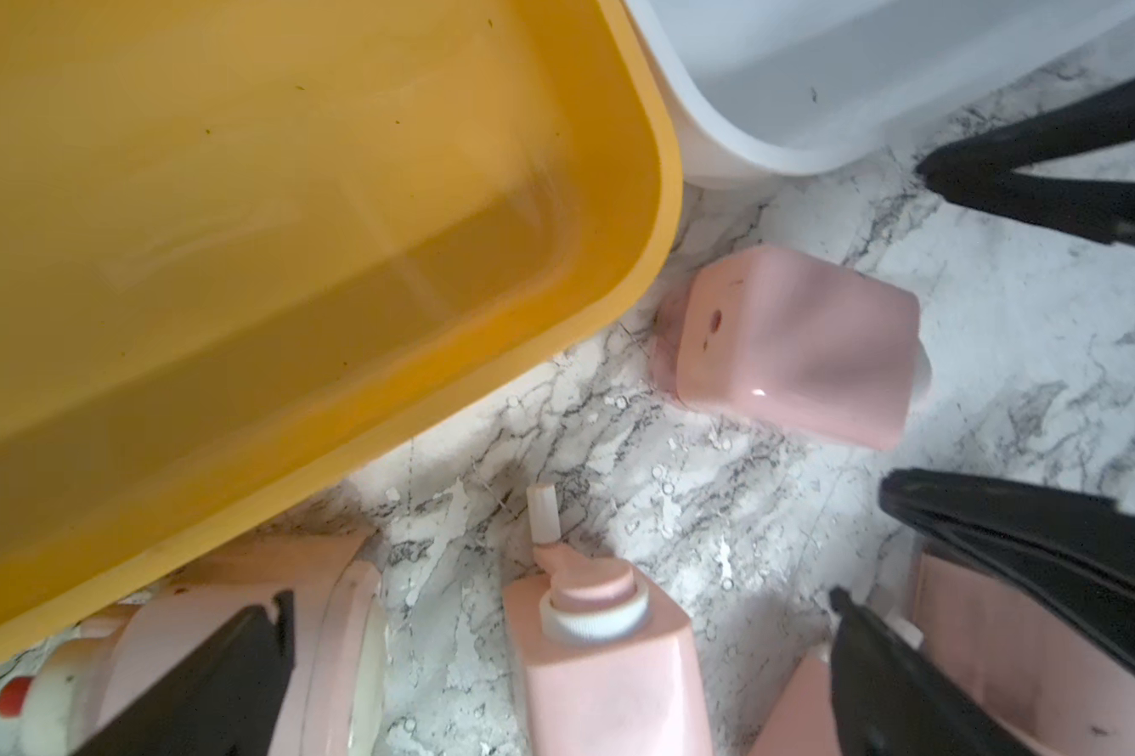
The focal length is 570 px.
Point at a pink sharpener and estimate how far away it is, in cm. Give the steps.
Position in the image: (612, 690)
Opposite edges: (515, 665), (692, 637)
Span in the image = √((692 − 515)² + (665 − 637)²) = 179 px
Actual span ≈ 5.2 cm
Distance from the camera = focal length × actual span ÷ span in the image = 570 × 5.2 ÷ 179 = 16.6 cm
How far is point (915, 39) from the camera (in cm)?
28.9
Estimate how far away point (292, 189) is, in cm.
22.7
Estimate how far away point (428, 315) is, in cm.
23.2
